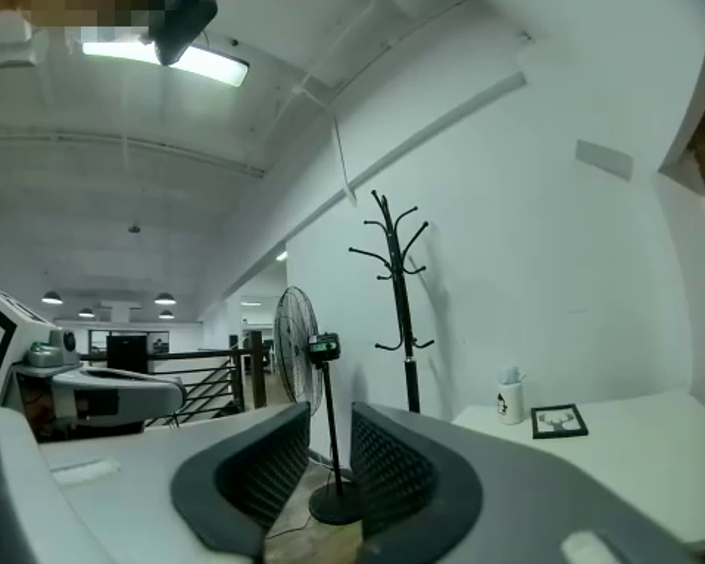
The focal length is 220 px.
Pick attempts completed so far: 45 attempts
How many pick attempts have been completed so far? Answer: So far, 45 attempts have been completed.
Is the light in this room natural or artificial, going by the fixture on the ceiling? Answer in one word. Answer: Artificial
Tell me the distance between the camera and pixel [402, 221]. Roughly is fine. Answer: Around 4 ft
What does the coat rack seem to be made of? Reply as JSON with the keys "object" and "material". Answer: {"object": "coat rack", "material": "metal"}
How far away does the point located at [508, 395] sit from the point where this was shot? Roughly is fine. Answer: Around 2 ft
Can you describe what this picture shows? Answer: A wide-angle view past two dark, textured gripper fingers shows a white-walled indoor space with a standing fan, a black coat rack, and a white table holding a container and a framed picture.
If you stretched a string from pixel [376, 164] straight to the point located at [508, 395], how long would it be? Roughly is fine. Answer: Around 5 ft
